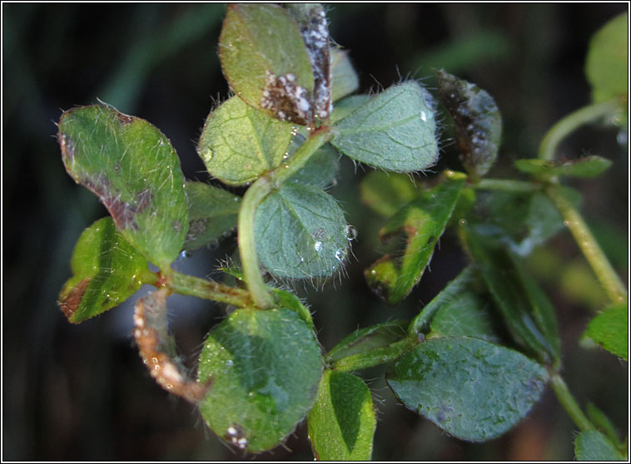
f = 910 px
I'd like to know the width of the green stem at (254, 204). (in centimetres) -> 0.1 cm
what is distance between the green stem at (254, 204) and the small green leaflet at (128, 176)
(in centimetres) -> 0.9 cm
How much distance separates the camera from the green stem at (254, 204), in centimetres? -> 6.3 cm
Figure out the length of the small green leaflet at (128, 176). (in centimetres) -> 1.2 cm
